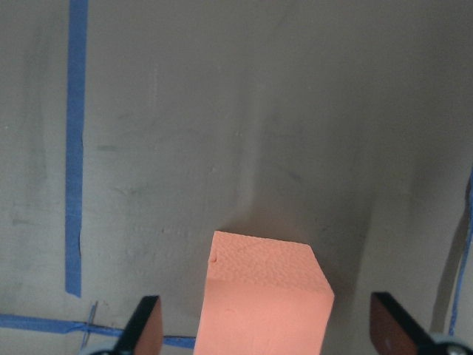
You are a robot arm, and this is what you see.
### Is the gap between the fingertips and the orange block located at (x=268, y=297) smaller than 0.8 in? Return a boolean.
true

